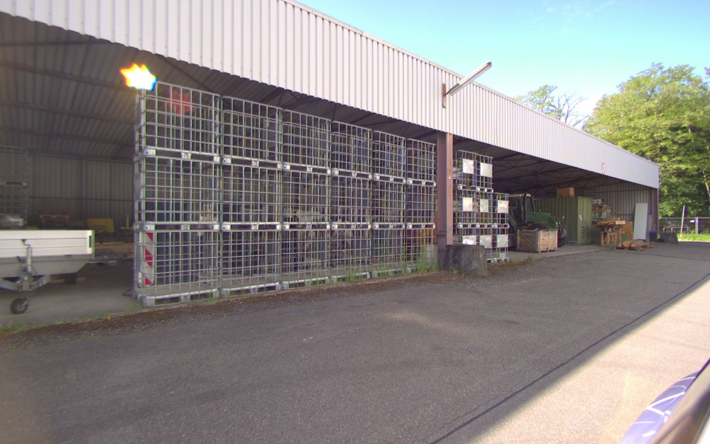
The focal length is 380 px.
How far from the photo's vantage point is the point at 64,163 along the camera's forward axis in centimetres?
1663

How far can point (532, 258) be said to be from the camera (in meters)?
14.1

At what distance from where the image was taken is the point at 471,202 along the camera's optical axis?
11727 mm

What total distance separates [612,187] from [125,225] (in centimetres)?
3435

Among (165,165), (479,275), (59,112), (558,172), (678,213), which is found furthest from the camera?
(678,213)

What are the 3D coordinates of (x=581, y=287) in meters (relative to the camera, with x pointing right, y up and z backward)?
(4.96, -1.38, -8.35)

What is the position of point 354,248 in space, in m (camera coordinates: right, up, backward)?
(-0.01, -0.57, -8.65)

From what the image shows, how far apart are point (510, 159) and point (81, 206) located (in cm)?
2330

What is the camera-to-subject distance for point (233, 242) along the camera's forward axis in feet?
26.4

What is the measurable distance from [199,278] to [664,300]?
29.3 ft

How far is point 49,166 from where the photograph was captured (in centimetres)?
1628

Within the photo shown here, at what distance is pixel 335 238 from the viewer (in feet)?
31.5

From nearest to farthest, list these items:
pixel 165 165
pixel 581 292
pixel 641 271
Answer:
pixel 165 165 < pixel 581 292 < pixel 641 271

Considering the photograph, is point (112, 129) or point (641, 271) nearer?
point (641, 271)

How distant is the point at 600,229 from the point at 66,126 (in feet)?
89.3

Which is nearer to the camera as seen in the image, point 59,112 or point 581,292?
point 581,292

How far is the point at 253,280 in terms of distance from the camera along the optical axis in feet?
25.1

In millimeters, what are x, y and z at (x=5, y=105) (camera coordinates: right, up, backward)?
(-10684, 3425, -11587)

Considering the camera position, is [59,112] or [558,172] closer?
[59,112]

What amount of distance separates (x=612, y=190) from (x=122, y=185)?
34381 mm

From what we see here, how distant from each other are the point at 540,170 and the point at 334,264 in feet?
78.2

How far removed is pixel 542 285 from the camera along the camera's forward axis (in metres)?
8.57

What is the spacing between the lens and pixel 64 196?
54.5 feet
